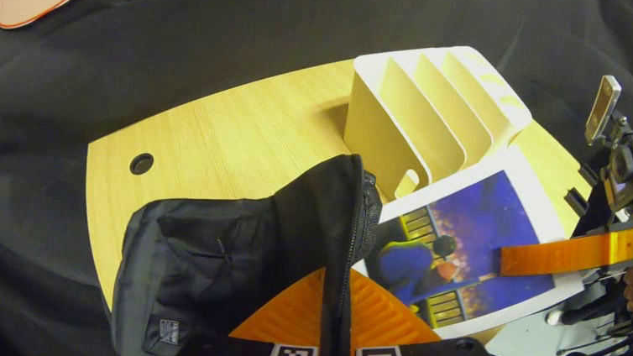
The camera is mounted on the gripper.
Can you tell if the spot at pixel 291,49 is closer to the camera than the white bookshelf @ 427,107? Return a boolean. False
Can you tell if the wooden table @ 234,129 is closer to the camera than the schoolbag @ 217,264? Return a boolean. False
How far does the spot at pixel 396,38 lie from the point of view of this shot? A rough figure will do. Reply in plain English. The spot at pixel 396,38 lies at roughly 65 centimeters from the camera.
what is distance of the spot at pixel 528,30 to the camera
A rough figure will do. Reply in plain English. Looking through the camera, the spot at pixel 528,30 is about 74 centimeters away.
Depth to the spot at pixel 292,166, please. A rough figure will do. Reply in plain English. From the lens, the spot at pixel 292,166 is about 48 centimeters away.
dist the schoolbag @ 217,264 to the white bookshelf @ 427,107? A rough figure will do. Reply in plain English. A string stretched from the schoolbag @ 217,264 to the white bookshelf @ 427,107 would measure 39 centimeters.
